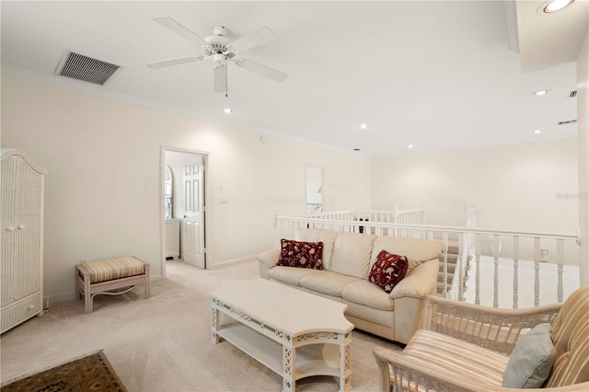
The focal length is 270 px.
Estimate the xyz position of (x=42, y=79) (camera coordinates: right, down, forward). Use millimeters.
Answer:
(-2922, -1352, 3111)

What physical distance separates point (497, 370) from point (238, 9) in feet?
9.15

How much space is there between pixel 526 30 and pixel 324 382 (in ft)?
8.82

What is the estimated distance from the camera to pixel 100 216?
3.55 metres

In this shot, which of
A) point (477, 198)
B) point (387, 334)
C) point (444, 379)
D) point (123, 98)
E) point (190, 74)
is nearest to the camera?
point (444, 379)

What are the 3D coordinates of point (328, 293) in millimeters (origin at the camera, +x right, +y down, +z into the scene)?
(333, 962, 2654)

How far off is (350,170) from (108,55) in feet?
20.9

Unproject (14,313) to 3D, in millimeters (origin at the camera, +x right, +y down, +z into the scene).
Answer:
(-2622, 1098, 2508)

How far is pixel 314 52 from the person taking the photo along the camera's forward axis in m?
2.65

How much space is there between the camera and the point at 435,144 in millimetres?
6945

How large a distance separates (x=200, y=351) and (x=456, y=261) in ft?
12.0

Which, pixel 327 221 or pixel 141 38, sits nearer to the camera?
pixel 141 38

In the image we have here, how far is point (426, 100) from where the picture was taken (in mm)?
3926

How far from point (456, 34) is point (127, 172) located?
4.16 metres

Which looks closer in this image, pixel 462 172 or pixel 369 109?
pixel 369 109

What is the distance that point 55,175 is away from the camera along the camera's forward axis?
3.21 metres

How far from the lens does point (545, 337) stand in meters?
1.08

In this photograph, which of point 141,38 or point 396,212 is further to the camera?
point 396,212

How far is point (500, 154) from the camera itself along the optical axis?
21.4 feet

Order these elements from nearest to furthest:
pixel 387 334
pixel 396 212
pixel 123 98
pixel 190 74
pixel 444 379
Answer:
pixel 444 379 → pixel 387 334 → pixel 190 74 → pixel 123 98 → pixel 396 212

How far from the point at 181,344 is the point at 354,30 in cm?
309

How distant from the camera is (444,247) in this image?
2.72m

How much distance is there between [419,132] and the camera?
575cm
